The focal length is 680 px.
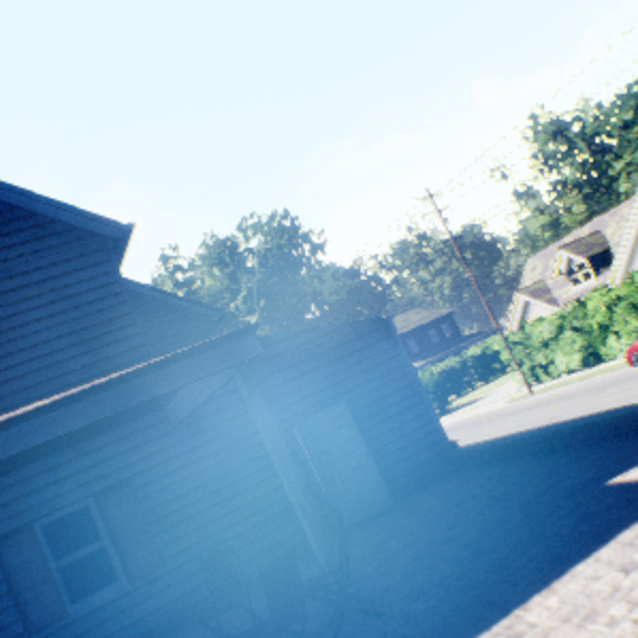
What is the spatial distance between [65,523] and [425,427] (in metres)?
7.41

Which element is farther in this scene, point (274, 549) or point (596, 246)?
point (596, 246)

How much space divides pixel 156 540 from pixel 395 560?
4756 millimetres

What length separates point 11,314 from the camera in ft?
39.4

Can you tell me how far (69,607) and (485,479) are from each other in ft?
23.8

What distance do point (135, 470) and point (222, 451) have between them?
1652mm

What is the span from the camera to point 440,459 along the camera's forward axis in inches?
568

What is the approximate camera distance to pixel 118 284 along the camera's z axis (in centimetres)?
1293

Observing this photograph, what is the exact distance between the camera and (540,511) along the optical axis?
8255 millimetres

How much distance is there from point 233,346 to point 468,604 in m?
3.74

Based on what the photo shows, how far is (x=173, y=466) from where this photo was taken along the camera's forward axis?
12.3m

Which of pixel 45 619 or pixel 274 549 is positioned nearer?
pixel 45 619

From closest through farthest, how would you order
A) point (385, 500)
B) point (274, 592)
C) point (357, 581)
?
point (274, 592) < point (357, 581) < point (385, 500)

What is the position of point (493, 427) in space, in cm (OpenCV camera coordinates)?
(746, 479, 2978)

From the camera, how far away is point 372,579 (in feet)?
28.3

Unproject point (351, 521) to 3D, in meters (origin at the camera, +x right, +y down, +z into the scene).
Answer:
(0.58, 3.96, 13.14)

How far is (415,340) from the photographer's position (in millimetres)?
75336

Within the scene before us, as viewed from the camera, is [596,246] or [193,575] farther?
[596,246]

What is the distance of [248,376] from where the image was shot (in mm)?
8305

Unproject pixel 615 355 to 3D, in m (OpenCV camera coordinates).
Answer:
(14.08, 1.84, 33.42)

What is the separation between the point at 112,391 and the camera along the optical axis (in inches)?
288

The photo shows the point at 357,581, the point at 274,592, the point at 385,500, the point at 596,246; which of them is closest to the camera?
the point at 274,592

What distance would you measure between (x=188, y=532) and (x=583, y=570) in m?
7.83
